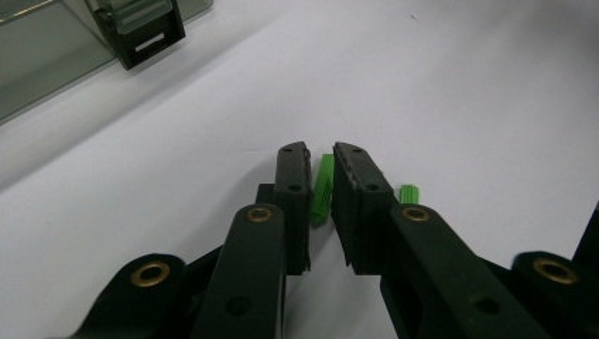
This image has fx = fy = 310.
In this photo, of the green wall plug located at (321, 187) and point (191, 274), the one closer to the camera is point (191, 274).
In this photo, of point (548, 147) and point (537, 254), the one closer to the camera is point (537, 254).
In this photo, of point (62, 116) and point (497, 76), the one closer to the camera is point (62, 116).
